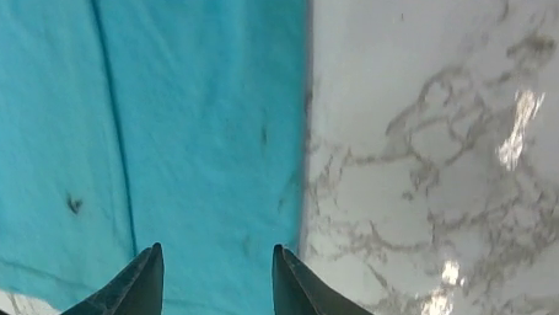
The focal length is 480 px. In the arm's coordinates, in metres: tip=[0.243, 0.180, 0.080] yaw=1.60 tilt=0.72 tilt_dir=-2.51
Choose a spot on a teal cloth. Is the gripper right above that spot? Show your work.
Teal cloth: pixel (124, 31)
Going straight down, the gripper lands at: (287, 199)
Gap right in the image ≈ -0.077 m
Gap up in the image ≈ 0.069 m
Image right, in the arm's axes = (cos(yaw), sin(yaw)) = (cos(1.60), sin(1.60)) = (-0.029, 1.000)
Image up, in the arm's axes = (-sin(yaw), cos(yaw)) = (-1.000, -0.029)
Move = gap right × image right + gap up × image up = -0.077 × (-0.029, 1.000) + 0.069 × (-1.000, -0.029) = (-0.067, -0.079) m
Goal = tip + move = (0.243, 0.180) + (-0.067, -0.079) = (0.176, 0.101) m
Distance to move = √((-0.067)² + (-0.079)²) = 0.104 m
Lined up (within 0.02 m)? 0.104 ≥ 0.02, so no
